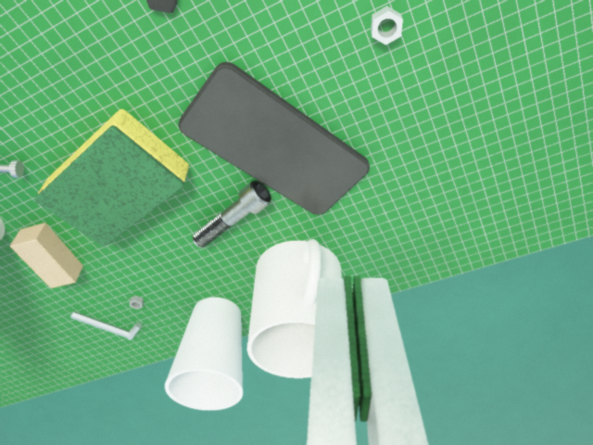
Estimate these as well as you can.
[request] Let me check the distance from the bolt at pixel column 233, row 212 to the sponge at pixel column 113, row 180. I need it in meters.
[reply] It's about 0.100 m.
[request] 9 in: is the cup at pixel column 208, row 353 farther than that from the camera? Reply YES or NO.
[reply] YES
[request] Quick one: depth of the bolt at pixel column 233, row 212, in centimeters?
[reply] About 43.2 cm.
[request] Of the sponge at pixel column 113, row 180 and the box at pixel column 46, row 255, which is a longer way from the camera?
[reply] The more distant is the box.
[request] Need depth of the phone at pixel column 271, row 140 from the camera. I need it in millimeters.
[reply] That's 396 mm.
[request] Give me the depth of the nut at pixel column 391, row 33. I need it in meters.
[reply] Somewhere near 0.341 m.
